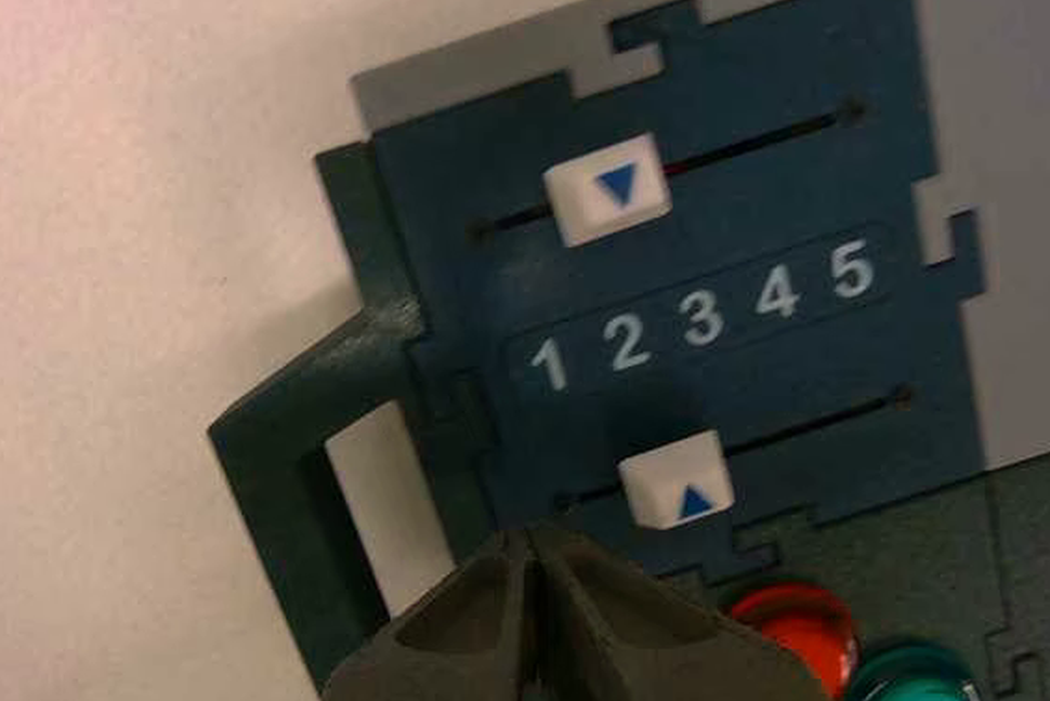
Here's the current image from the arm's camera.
**Question:** If the handle located at column 288, row 467 is pushed straight away from the bottom slider located at column 675, row 480, which way does the handle located at column 288, row 467 slide in the image, right or left?
**Answer:** left

**Question:** If a person described the handle located at column 288, row 467 as being to the left of the bottom slider located at column 675, row 480 here, did they get it right?
**Answer:** yes

